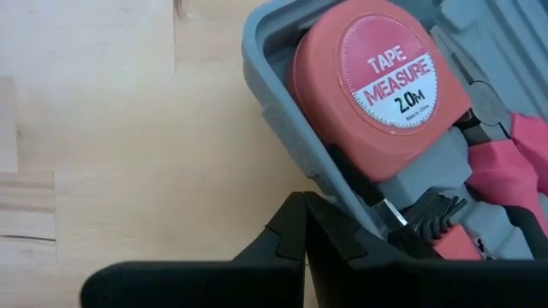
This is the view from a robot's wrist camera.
For the spot at pixel column 432, row 255 and the spot at pixel column 20, row 84, whose distance to the camera is larger?
Answer:
the spot at pixel column 20, row 84
Please give distance of the spot at pixel column 432, row 255 from the spot at pixel column 92, row 169. Roughly is fine.
Answer:
around 154 mm
Give me the range from the camera to the spot at pixel column 51, row 293. Roughly is fine.
Answer:
around 131 mm
